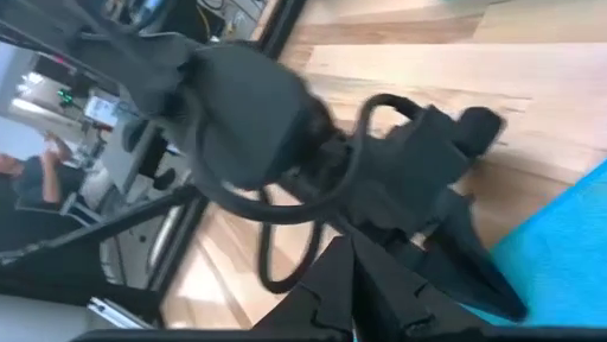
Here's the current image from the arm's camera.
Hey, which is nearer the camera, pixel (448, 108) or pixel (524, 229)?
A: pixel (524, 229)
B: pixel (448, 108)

A: pixel (524, 229)

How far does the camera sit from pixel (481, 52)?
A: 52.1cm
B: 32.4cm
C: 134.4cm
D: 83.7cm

B: 32.4cm

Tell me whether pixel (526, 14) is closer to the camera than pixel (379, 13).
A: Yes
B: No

A: Yes

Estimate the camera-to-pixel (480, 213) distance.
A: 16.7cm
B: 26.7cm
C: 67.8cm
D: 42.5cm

B: 26.7cm

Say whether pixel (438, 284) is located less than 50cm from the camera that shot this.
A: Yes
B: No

A: Yes

